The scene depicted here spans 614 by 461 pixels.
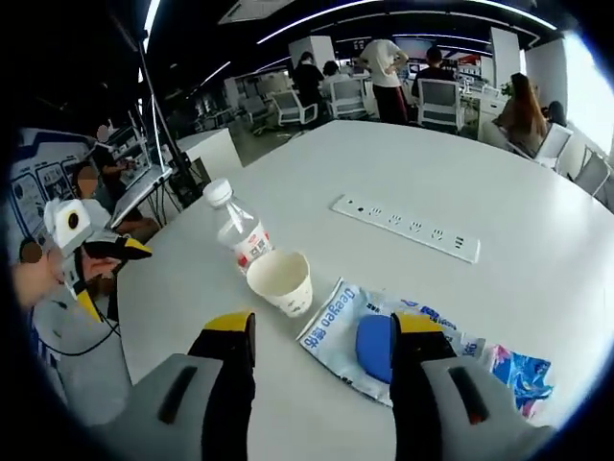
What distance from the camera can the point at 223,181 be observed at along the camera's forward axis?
20.4cm

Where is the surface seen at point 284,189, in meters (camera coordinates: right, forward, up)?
(-0.089, 0.515, 0.087)

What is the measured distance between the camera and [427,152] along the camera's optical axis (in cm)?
54.0

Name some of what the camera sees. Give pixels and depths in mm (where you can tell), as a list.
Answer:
- white power strip (409,228): 333 mm
- cup (280,280): 237 mm
- blue wrapper (518,370)

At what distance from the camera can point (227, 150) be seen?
6.098ft

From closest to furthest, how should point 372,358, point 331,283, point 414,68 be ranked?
point 372,358, point 331,283, point 414,68

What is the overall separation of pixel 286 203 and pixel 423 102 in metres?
2.17

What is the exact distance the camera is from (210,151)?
1.71 metres

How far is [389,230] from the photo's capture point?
339mm

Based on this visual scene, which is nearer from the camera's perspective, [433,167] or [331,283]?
[331,283]

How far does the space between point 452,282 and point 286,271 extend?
0.765 feet

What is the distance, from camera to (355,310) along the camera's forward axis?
0.24 meters

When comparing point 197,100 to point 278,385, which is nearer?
point 278,385

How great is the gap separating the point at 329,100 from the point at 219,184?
307.8 centimetres

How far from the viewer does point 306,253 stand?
1.120 ft

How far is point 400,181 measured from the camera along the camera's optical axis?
443 mm

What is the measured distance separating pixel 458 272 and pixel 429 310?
0.09 m

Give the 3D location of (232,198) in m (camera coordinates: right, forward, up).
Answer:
(-0.097, 0.213, 0.028)
